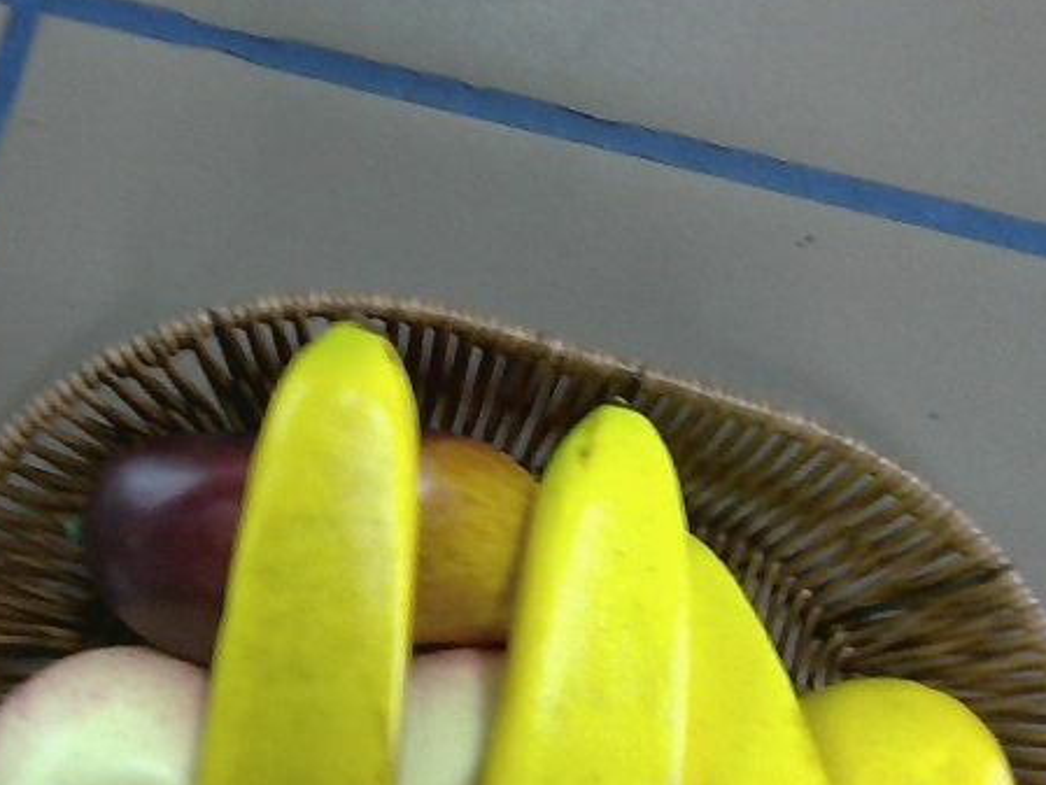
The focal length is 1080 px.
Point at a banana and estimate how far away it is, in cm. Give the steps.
Pixel: (315, 627)
Edge pixels: (224, 616), (409, 635)
Apparent span = √((409 - 224)² + (635 - 616)²) = 186 px
Actual span ≈ 3.6 cm
Distance = focal length × actual span / apparent span = 1080 × 3.6 / 186 = 20.9 cm
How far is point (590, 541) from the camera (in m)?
0.226
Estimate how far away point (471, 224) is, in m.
0.319
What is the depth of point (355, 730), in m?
0.202
